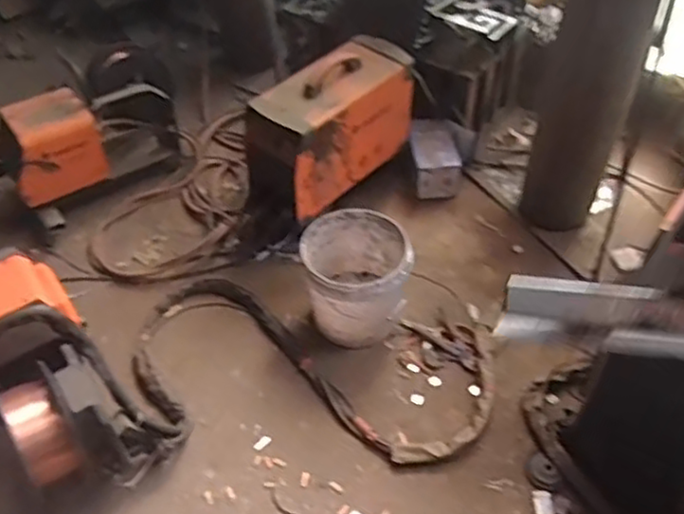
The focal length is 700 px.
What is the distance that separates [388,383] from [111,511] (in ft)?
2.274

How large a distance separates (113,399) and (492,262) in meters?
1.085

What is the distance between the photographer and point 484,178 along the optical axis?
216.7cm

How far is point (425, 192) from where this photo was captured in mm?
2062

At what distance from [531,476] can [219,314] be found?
33.59 inches

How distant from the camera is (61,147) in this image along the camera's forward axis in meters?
1.921

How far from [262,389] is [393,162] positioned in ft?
2.610

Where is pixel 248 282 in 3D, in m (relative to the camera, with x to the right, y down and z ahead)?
(-0.256, 0.069, 1.899)

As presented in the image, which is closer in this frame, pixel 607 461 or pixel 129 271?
pixel 607 461

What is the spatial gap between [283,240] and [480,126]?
2.565ft

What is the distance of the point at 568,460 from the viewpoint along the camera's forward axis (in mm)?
1526

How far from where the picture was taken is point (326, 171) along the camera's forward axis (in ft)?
6.187

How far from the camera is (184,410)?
1632mm

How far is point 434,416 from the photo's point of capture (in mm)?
1623

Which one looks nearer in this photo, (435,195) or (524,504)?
(524,504)

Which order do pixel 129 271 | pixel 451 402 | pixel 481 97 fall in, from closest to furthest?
pixel 451 402 < pixel 129 271 < pixel 481 97

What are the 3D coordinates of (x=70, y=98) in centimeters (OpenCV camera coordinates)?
(-78.1, -45.7, 198.5)

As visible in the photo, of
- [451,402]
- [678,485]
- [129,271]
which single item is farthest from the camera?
[129,271]

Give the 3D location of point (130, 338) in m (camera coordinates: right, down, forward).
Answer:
(-0.549, 0.210, 1.779)

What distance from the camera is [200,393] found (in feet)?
5.461

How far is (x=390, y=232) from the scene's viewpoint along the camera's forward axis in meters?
1.752

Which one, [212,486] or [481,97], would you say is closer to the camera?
[212,486]

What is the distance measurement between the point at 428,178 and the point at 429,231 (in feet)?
0.551
